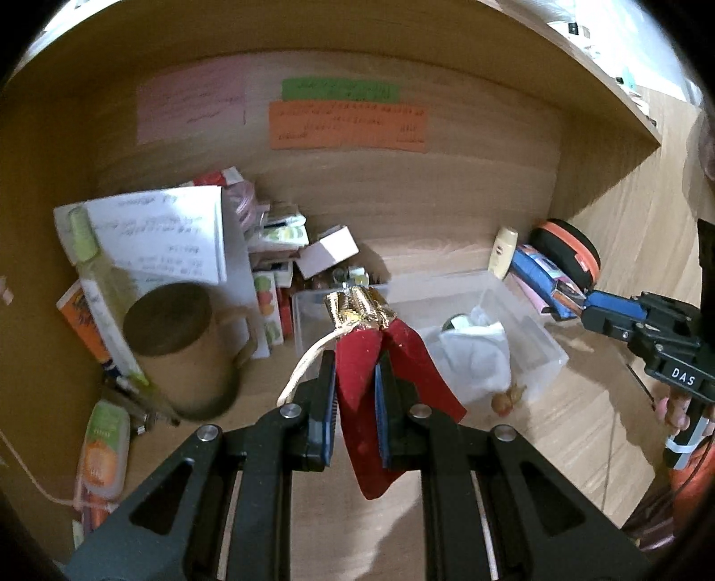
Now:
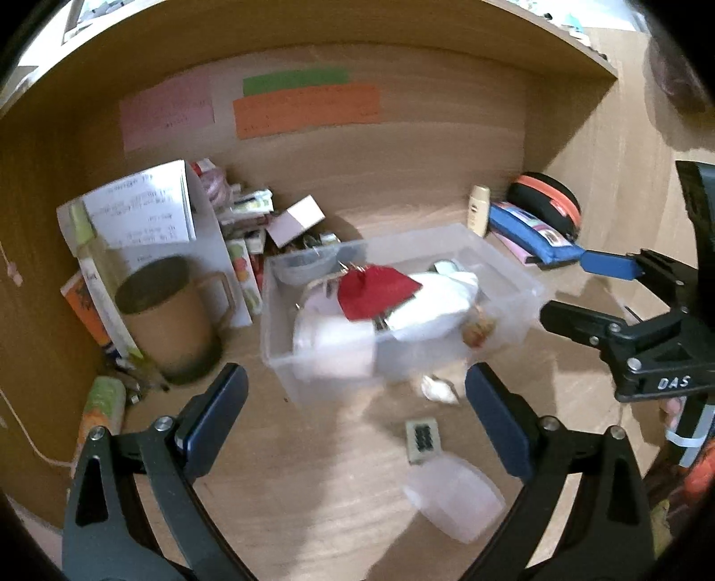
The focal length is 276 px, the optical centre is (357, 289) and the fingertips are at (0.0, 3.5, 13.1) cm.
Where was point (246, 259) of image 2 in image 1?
[272, 293]
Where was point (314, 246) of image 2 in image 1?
[343, 282]
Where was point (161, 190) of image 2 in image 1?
[186, 218]
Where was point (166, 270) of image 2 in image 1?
[183, 299]
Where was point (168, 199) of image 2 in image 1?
[195, 231]
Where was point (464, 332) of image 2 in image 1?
[495, 401]
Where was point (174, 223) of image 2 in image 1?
[201, 260]
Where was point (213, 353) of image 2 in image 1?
[231, 389]
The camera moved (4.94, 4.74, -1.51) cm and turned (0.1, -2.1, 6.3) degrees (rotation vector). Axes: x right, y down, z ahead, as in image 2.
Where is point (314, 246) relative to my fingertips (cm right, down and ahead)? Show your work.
In image 1: (343, 282)
Lens distortion: small
Without the rotation = (343, 282) rotated by (-0.1, 2.1, -6.3) degrees = (352, 284)
Parallax in x = 352 - 314 = 38 px
Pixels from centre = 352 - 357 = -5 px
Depth = (focal length × move right - pixels from centre × move ahead) / parallax = (276 × 4.94 - (-5) × (-1.51)) / 38 = (1363.44 - 7.55) / 38 = 1355.89 / 38 = 35.7 cm
Right of the camera ≈ -5.7 cm
Down from the camera ≈ -5.6 cm
Offset = (right, down, depth) - fingertips = (-5.7, -5.6, 35.7) - (0.0, 3.5, 13.1) = (-5.7, -9.1, 22.6) cm
Would closing now pinch that exact spot? no
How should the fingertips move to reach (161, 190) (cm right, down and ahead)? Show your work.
In image 1: (186, 218)
Lens distortion: too large to triangulate
Depth by eye ≈ 17.7 cm
Right of the camera ≈ -16.5 cm
Down from the camera ≈ -8.3 cm
Offset = (right, down, depth) - fingertips = (-16.5, -8.3, 17.7) - (0.0, 3.5, 13.1) = (-16.5, -11.8, 4.6) cm
Would closing now pinch that exact spot? no
